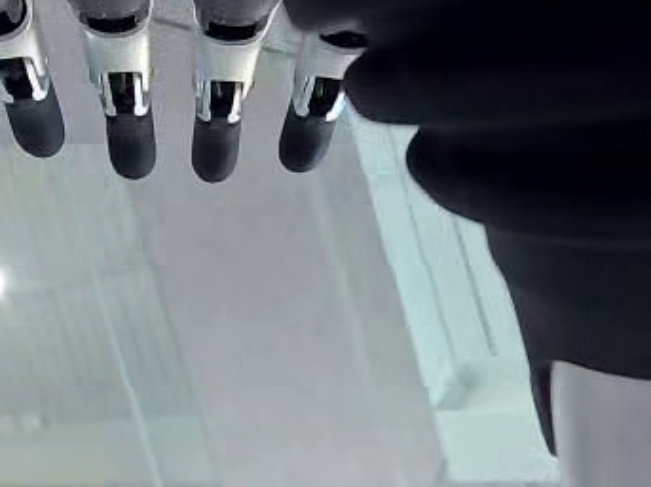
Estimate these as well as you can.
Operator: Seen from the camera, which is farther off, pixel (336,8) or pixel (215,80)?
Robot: pixel (215,80)
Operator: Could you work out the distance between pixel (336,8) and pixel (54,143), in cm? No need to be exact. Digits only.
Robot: 10
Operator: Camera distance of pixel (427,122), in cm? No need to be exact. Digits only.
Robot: 8
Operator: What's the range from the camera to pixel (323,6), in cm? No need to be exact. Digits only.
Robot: 8
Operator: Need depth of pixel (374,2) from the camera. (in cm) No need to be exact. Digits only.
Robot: 7
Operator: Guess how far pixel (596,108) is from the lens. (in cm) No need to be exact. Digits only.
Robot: 6
